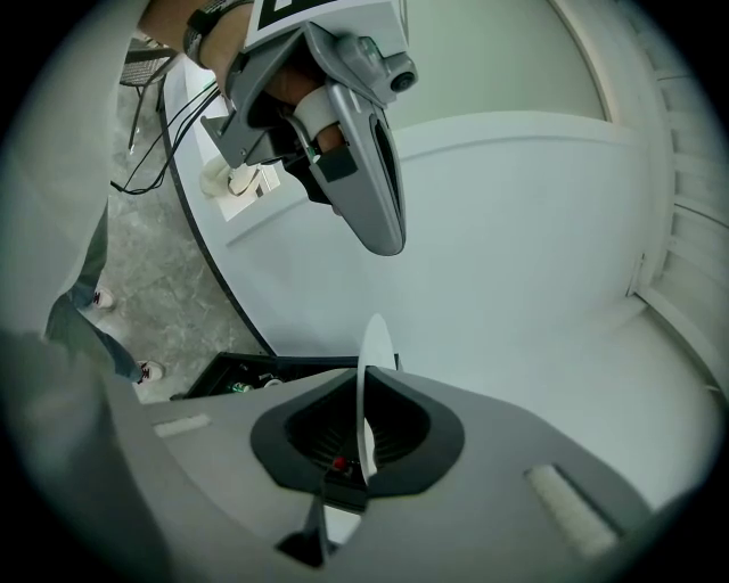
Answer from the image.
Q: Not the pixel distance, the real one: how far is the spot at pixel <447, 273> from the cabinet seen at <245, 370>? Tell me briefly.
A: Approximately 41.6 inches.
Q: Give me the range from the camera to the cabinet seen at <245, 370>. Tell me briefly.
A: About 29.0 inches.
Q: Distance, the spot at pixel <246, 337> to the spot at pixel <387, 188>? Tell me briefly.
A: Around 53.8 inches, point to point.
Q: Which is at less depth: the spot at pixel <447, 273> or the spot at pixel <459, 326>? Tell me briefly.
A: The spot at pixel <447, 273>, by the look of it.
Q: The spot at pixel <515, 339> is how far from the camera? Tell me briefly.
A: About 28.0 inches from the camera.
Q: Tell me how far it is between the spot at pixel <261, 175> and the spot at pixel <515, 339>. Tell me briefly.
A: About 60.3 inches, straight-line.
